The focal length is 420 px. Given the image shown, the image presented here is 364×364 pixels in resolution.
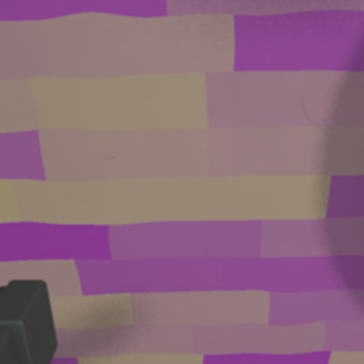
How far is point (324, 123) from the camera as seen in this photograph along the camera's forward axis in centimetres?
15.7

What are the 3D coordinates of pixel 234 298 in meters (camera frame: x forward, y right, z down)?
(0.189, 0.024, 0.055)

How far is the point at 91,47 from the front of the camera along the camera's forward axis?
0.491 ft

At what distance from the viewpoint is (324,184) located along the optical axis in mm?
166

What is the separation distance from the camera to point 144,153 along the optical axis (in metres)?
0.16

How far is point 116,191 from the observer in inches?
6.68

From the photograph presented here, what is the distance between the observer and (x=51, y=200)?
172mm

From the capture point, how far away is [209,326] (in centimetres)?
19.5

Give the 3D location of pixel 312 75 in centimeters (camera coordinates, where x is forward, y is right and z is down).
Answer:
(15.0, 4.7, -3.8)

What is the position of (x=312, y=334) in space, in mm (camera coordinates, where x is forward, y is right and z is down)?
(196, 64, 75)

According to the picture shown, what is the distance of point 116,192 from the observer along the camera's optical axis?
0.17 metres

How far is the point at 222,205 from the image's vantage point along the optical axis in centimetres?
17.1
